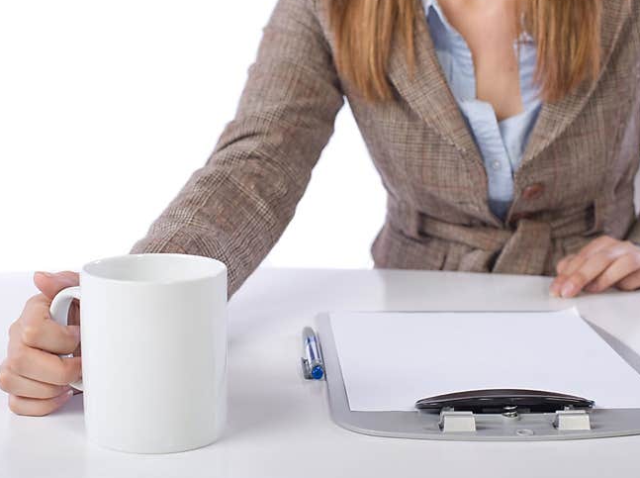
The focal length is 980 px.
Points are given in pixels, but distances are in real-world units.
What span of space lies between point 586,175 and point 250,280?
46cm

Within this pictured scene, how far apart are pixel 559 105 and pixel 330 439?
0.68 m

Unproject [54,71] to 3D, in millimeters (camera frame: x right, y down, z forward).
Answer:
(-633, -399, 2349)

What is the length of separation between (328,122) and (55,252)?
140cm

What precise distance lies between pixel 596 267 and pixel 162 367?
1.93ft

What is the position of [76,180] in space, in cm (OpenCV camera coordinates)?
(-60, -14, 240)

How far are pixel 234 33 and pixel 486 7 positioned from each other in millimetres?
1248

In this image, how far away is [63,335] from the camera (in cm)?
68

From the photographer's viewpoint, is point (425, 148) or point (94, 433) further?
point (425, 148)

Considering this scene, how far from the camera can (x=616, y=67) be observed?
1.20m

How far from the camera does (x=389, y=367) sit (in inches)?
29.6

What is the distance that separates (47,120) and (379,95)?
1368mm

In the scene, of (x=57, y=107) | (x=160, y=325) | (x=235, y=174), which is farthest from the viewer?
(x=57, y=107)

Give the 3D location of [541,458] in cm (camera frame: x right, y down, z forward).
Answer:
(14, 14, 60)

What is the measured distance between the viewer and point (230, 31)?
2419 mm

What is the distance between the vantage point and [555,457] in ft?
1.96

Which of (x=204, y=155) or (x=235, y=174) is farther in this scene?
(x=204, y=155)

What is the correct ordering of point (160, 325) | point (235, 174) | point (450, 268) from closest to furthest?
1. point (160, 325)
2. point (235, 174)
3. point (450, 268)

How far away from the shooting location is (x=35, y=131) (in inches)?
93.1

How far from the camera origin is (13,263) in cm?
242

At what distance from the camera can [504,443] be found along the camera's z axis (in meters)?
0.62

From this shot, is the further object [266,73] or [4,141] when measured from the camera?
[4,141]

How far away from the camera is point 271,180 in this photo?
42.8 inches
